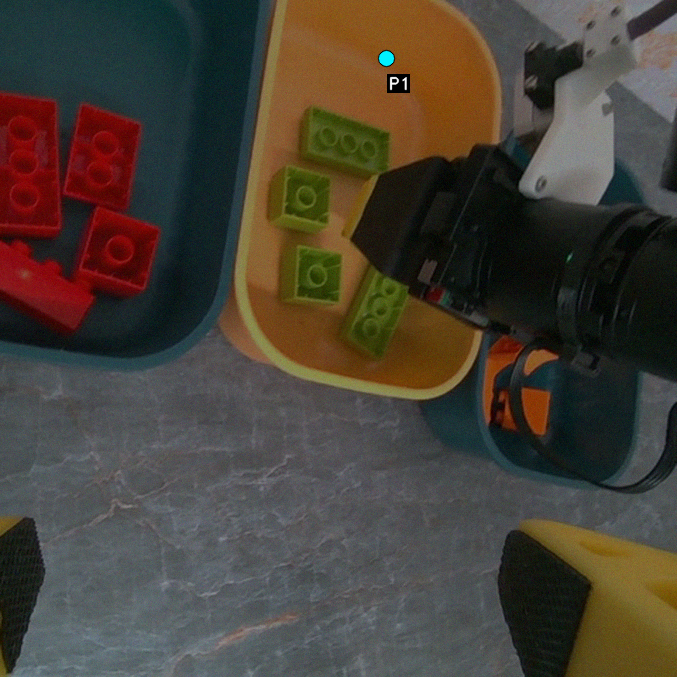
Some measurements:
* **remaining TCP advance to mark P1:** 0.349 m.
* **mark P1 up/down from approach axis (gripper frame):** Up: 0.081 m.
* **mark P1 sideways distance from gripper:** Right: 0.075 m.
